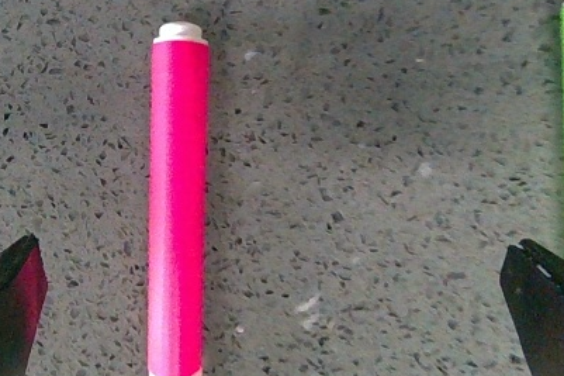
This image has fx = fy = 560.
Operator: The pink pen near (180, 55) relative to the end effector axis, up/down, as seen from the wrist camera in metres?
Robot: 0.012 m up.
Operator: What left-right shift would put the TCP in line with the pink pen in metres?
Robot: 0.018 m left.
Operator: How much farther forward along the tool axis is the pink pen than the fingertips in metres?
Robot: 0.063 m.
